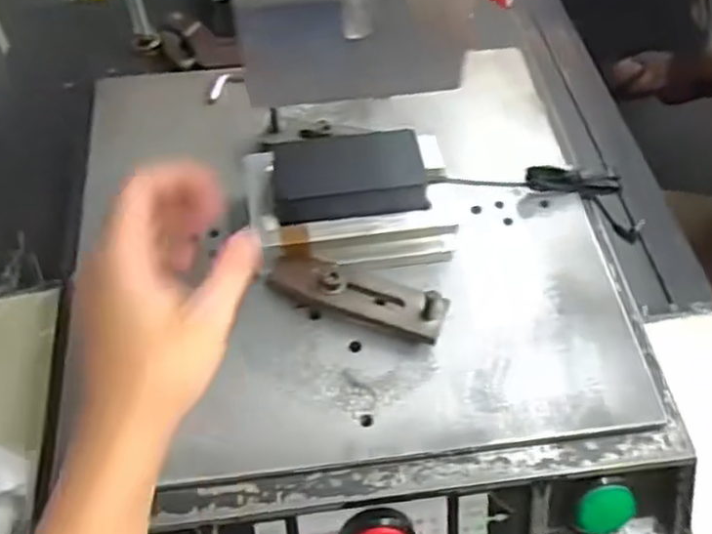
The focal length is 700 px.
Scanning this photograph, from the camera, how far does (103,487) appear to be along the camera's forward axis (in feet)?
0.980

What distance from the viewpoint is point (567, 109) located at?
68.3 cm

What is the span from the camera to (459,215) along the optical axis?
0.496 meters

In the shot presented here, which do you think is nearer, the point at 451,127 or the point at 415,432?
the point at 415,432

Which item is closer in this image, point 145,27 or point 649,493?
point 649,493

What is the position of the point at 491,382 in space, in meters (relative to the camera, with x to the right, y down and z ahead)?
(0.083, 0.070, 0.422)

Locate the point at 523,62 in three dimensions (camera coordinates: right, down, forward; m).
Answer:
(0.140, -0.170, 0.591)

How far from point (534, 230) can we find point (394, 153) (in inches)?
4.62

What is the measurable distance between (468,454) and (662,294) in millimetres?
262

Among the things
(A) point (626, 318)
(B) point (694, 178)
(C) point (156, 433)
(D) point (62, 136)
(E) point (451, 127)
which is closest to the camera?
(C) point (156, 433)

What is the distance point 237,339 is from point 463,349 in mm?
142

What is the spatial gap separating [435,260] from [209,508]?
0.692ft

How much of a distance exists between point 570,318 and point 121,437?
28.6 centimetres

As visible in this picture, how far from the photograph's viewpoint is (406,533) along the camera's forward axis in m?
0.408

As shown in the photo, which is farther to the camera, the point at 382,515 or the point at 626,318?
the point at 626,318

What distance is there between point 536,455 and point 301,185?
0.218 metres

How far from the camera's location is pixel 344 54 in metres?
0.338

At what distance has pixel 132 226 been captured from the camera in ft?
1.084

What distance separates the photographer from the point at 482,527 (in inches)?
16.57

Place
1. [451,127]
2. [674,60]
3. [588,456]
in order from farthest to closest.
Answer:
[674,60]
[451,127]
[588,456]

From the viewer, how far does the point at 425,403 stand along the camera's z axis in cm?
41.5

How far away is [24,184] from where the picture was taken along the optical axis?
2.044ft

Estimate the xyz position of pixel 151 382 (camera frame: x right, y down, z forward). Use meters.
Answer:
(-0.092, 0.052, 0.313)
